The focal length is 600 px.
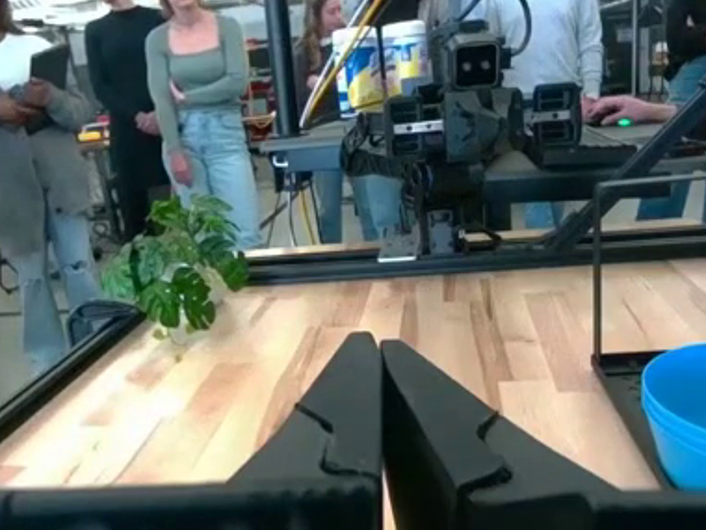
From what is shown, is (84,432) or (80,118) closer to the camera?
(84,432)

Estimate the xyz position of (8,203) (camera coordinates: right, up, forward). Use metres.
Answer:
(-1.299, 0.231, 2.199)

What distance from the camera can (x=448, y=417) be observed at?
0.076 metres

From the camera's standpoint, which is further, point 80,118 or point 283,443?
point 80,118

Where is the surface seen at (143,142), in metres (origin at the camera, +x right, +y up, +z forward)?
(-1.017, 0.595, 2.868)

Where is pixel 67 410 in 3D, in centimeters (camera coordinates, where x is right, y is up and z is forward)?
(-25.9, -13.1, 53.4)

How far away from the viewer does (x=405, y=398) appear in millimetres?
83

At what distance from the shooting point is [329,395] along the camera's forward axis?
8.1 cm

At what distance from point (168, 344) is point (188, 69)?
1925 millimetres

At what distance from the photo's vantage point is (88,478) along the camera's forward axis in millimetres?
428

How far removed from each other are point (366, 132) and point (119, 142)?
234.5 cm

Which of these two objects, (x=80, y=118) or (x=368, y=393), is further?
(x=80, y=118)

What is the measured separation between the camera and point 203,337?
0.630 meters

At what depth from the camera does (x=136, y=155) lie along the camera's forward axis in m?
2.886

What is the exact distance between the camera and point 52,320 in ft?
7.906

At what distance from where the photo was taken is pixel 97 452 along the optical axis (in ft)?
1.511

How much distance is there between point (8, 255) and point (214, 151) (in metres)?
0.901

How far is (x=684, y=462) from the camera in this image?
35.4cm

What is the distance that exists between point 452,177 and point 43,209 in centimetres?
202.1

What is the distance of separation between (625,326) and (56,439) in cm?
54.1

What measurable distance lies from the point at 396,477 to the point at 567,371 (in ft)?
1.517

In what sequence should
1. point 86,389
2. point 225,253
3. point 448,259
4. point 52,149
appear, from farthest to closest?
point 52,149
point 448,259
point 225,253
point 86,389

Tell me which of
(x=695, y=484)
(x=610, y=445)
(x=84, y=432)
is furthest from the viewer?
(x=84, y=432)
